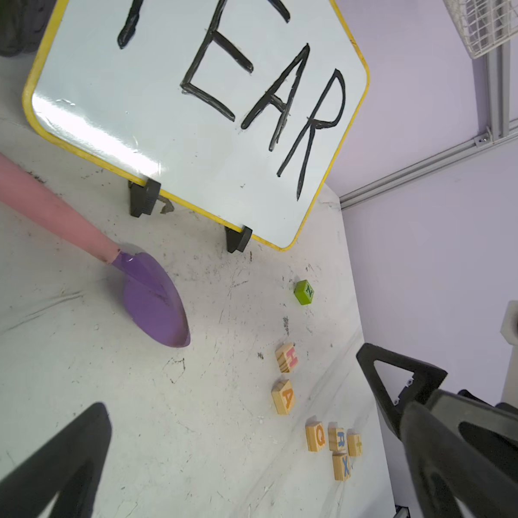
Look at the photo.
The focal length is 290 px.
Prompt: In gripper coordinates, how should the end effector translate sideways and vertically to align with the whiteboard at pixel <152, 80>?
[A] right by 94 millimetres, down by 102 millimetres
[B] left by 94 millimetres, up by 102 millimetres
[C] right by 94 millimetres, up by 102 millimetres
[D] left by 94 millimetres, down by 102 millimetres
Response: B

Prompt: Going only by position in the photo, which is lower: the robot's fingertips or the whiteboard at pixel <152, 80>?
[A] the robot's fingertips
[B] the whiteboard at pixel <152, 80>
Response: A

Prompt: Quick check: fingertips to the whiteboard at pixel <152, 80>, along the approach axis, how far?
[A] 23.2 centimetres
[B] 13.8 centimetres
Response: A

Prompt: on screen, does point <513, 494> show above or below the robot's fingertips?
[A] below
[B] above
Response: A

